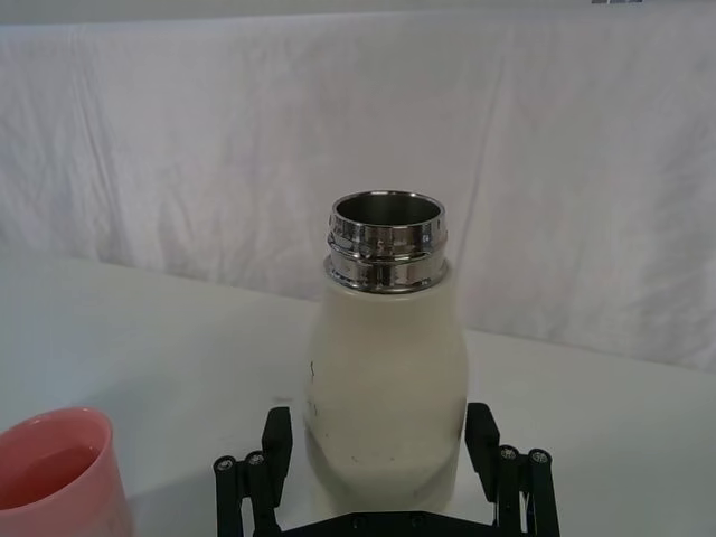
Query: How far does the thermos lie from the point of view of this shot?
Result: roughly 5.7 inches
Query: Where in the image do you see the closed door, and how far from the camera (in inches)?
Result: not in this picture
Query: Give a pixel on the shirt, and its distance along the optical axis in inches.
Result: no shirt in view
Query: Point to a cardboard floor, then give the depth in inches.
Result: not in frame
